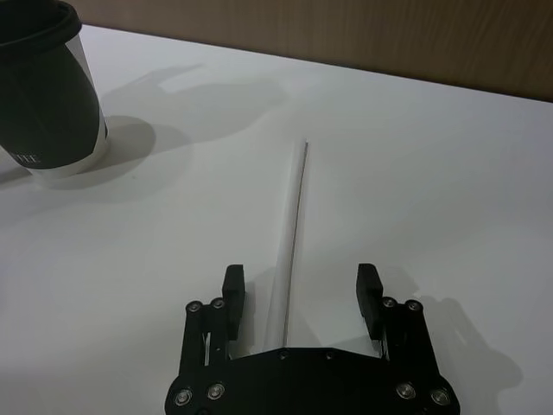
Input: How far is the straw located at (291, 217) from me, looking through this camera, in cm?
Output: The depth is 21.6 centimetres.
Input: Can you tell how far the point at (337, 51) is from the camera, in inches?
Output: Roughly 13.9 inches from the viewpoint.
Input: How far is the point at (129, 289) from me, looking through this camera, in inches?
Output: Depth: 7.3 inches.
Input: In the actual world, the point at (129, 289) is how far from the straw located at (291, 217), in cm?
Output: My estimate is 10.3 centimetres.
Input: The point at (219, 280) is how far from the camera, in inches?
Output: Around 7.3 inches.
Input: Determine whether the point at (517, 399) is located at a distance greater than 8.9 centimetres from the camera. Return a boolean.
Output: True
